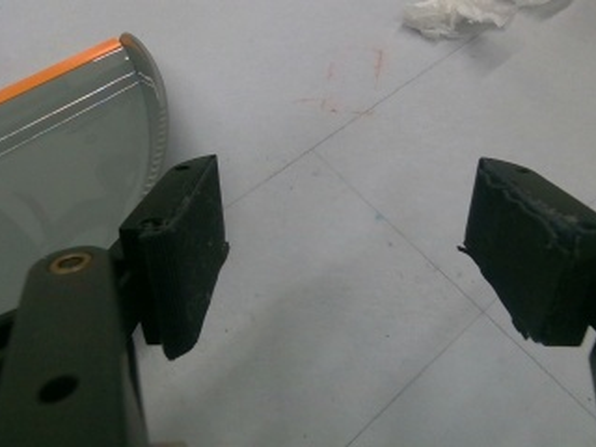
Depth of the pan located at (30, 176) from the viewer?
=> Close to 18.0 cm.
Camera-to-point (308, 379) range?
=> Depth: 13.0 cm.
need distance point (360, 384) to the pan located at (30, 176)
=> Just about 16.1 cm.
Point (280, 347) vs point (174, 226): how much deeper into the scene is the first?
=> It's 5.7 cm deeper.
Tell me the distance from the viewpoint to point (220, 62).
=> Somewhere near 20.4 cm.
